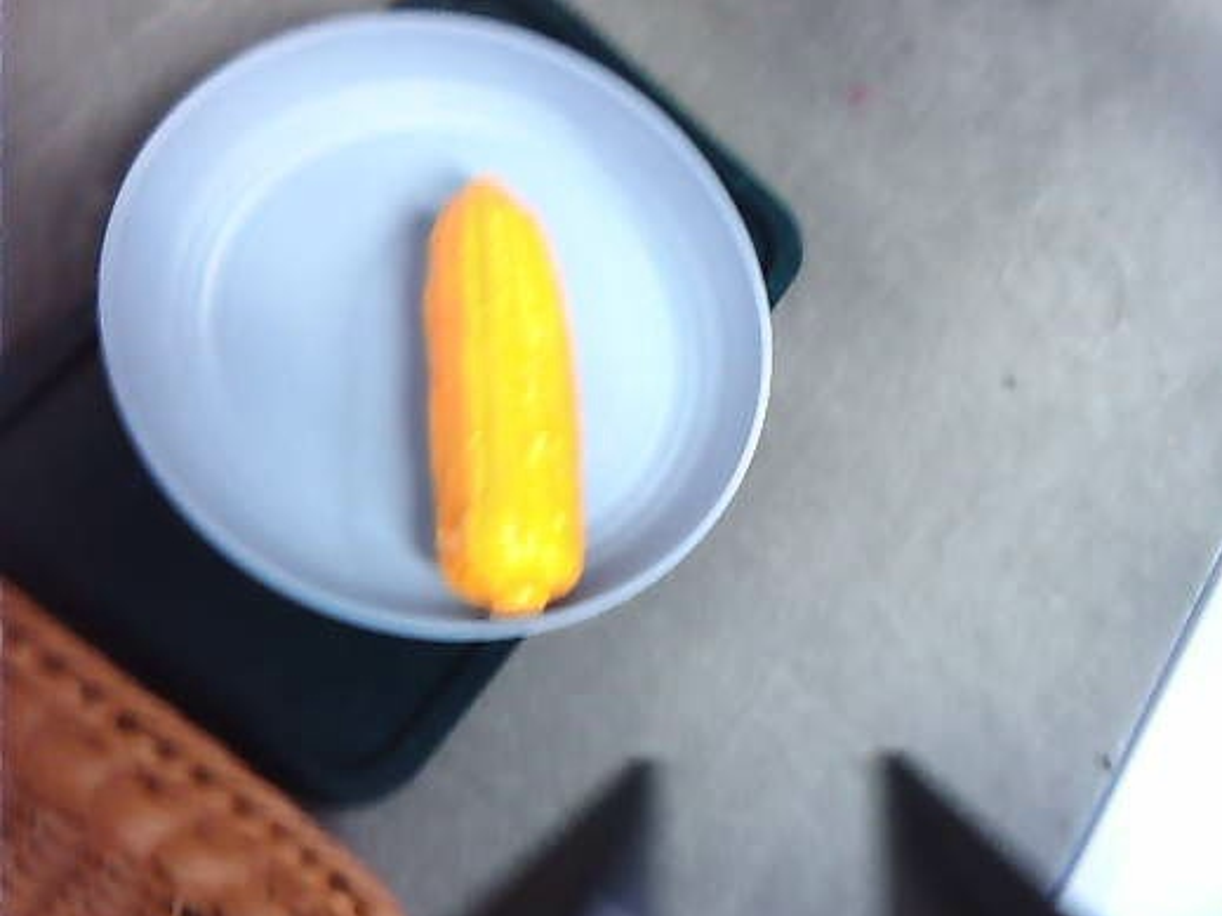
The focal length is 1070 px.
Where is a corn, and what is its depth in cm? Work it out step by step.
Location: (502, 396)
Edges: (490, 179), (514, 616)
Apparent span = sqrt((514 - 490)^2 + (616 - 179)^2) = 438 px
Actual span ≈ 14.5 cm
Distance = focal length * actual span / apparent span = 1070 * 14.5 / 438 = 35.4 cm
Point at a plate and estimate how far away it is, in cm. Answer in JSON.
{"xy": [257, 290], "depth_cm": 34.1}
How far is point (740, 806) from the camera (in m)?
0.375
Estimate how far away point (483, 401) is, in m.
0.325
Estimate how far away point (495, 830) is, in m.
0.342
